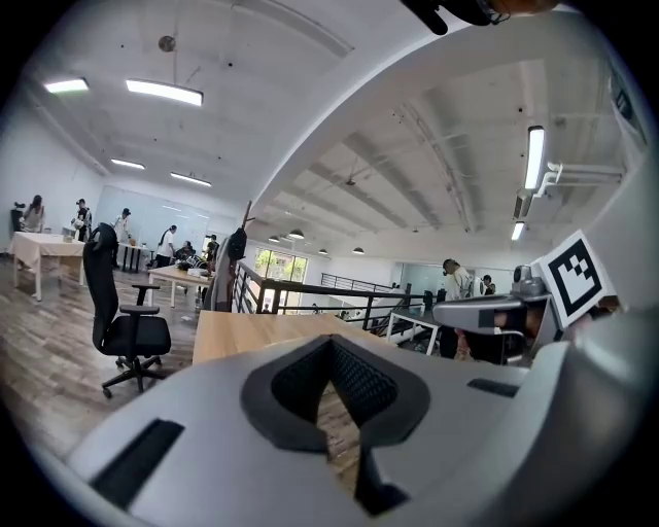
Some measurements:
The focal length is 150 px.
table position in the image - (247,329)
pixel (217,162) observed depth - 3.24 m.
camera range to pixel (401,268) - 6.32 m.
